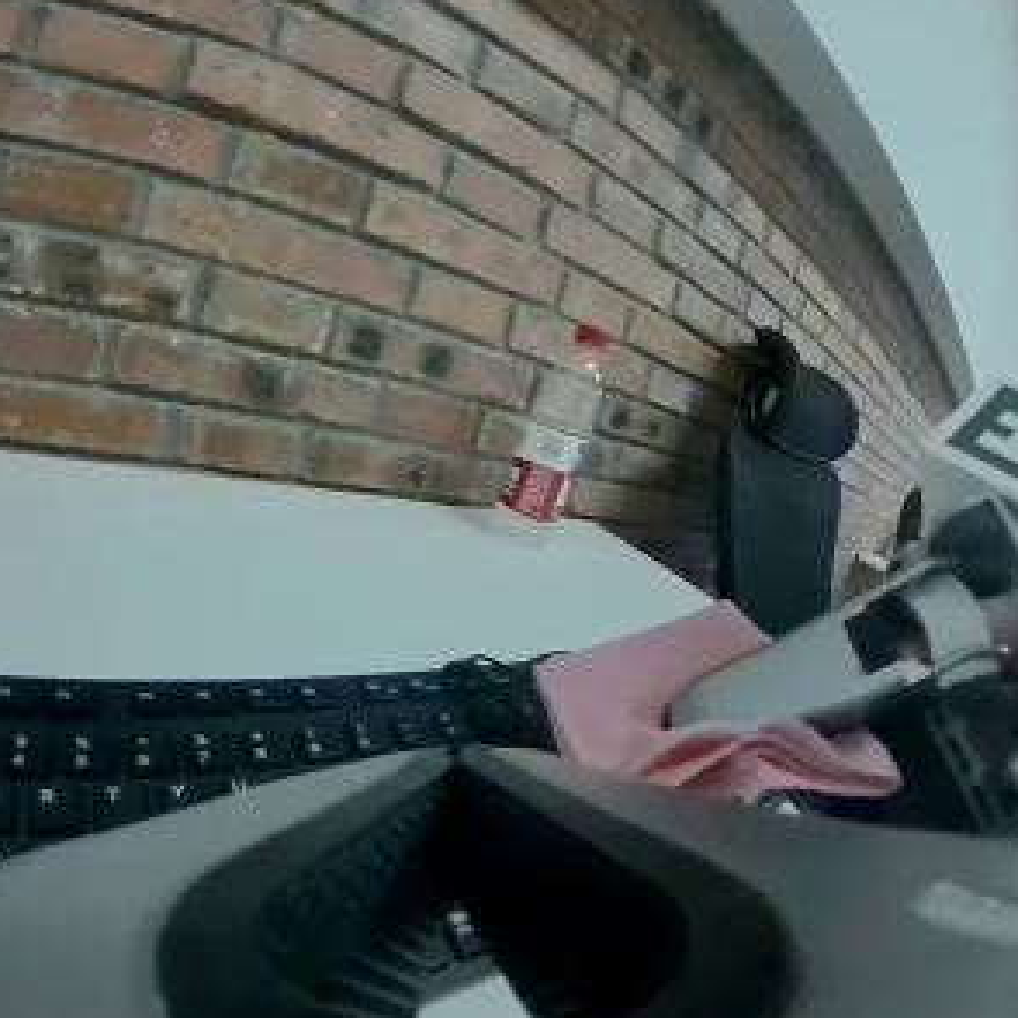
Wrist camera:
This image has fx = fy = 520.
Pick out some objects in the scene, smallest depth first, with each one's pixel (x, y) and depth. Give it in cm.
- clear plastic bottle: [562, 417], 48.2 cm
- black office chair: [780, 489], 67.6 cm

